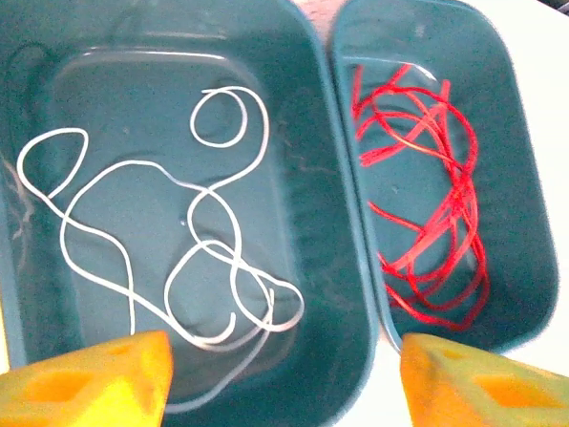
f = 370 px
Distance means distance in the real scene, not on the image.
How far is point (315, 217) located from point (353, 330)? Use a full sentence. The distance separating point (315, 217) and point (353, 330) is roughly 7.0 cm.
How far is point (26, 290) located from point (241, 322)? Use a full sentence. The distance separating point (26, 290) and point (241, 322) is roughly 12.0 cm.
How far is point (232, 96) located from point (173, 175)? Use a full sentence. The distance separating point (232, 96) and point (173, 175) is roughly 6.8 cm.
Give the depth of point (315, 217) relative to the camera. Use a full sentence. Point (315, 217) is at a depth of 23.2 cm.
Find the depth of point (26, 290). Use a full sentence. From where the picture was taken, point (26, 290) is about 14.8 cm away.
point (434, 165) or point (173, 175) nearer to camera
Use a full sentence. Between point (434, 165) and point (173, 175), the one more in the foreground is point (173, 175).
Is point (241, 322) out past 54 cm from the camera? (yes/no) No
